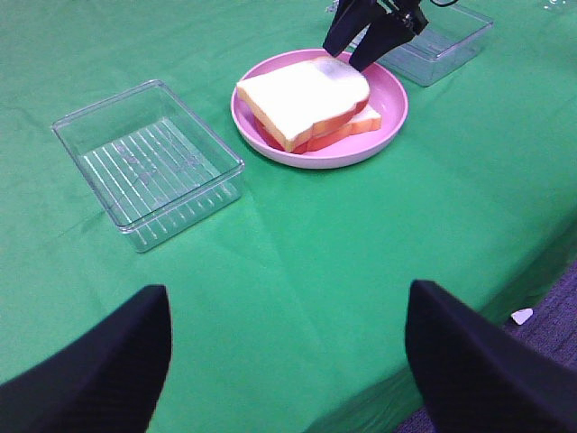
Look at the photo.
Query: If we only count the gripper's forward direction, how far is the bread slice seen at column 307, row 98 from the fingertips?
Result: Ignoring sideways offset, the bread slice seen at column 307, row 98 is ahead of the fingertips along the tool axis by 0.417 m.
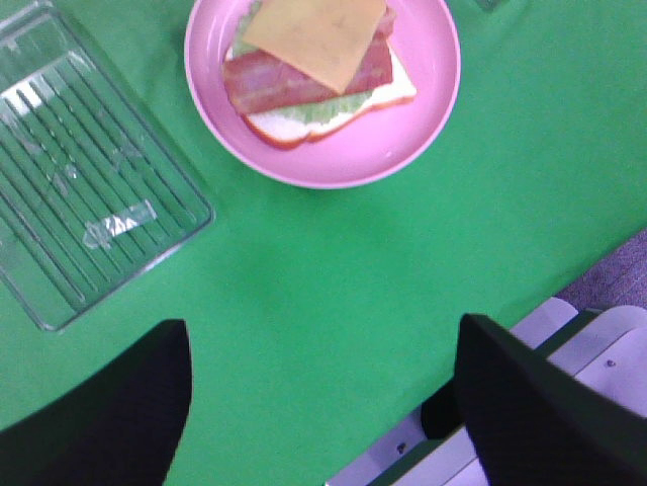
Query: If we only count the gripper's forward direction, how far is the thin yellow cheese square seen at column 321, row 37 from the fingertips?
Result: Ignoring sideways offset, the thin yellow cheese square seen at column 321, row 37 is ahead of the fingertips along the tool axis by 0.301 m.
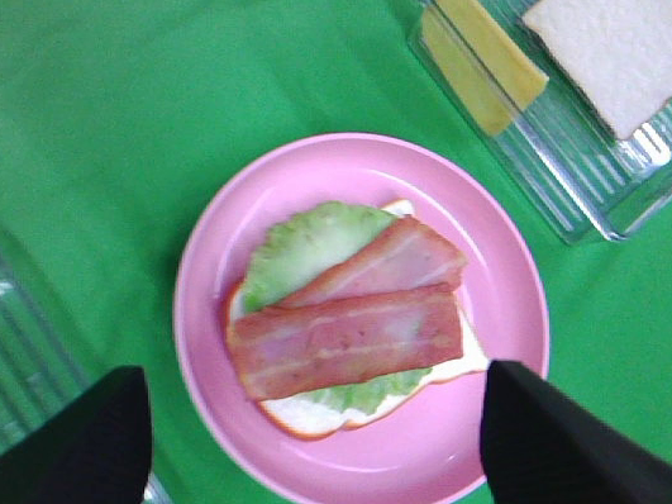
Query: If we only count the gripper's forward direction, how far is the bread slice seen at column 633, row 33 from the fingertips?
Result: Ignoring sideways offset, the bread slice seen at column 633, row 33 is ahead of the fingertips along the tool axis by 0.317 m.
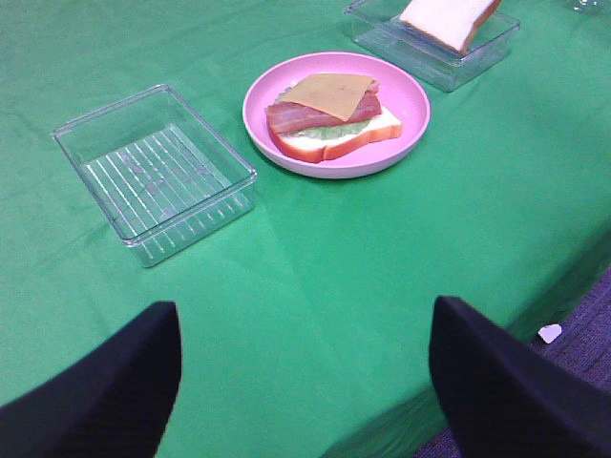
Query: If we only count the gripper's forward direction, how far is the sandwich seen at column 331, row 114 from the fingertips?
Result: Ignoring sideways offset, the sandwich seen at column 331, row 114 is ahead of the fingertips along the tool axis by 0.419 m.
